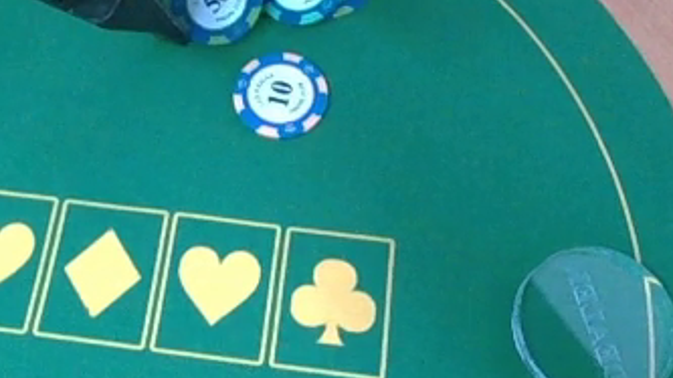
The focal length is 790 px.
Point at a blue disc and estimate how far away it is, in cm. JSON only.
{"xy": [281, 89], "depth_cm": 33.8}
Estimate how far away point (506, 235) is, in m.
0.316
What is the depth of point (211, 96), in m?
0.338
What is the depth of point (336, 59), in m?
0.345
